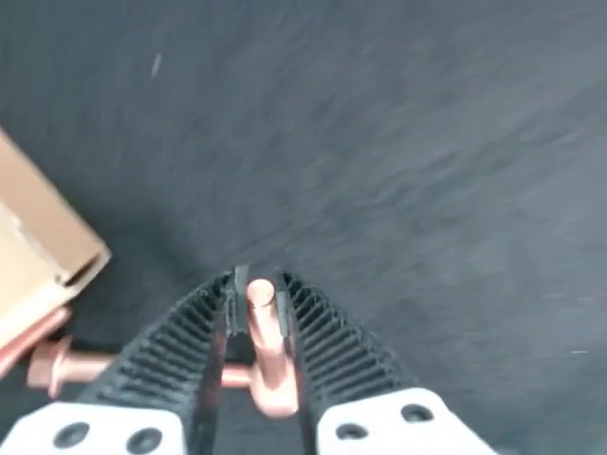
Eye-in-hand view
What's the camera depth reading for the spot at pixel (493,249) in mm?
Roughly 206 mm.
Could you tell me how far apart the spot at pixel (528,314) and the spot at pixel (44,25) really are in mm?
Around 259 mm, point to point.
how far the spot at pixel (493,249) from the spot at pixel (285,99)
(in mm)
They're about 122 mm apart.
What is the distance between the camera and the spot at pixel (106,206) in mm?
189 mm from the camera.
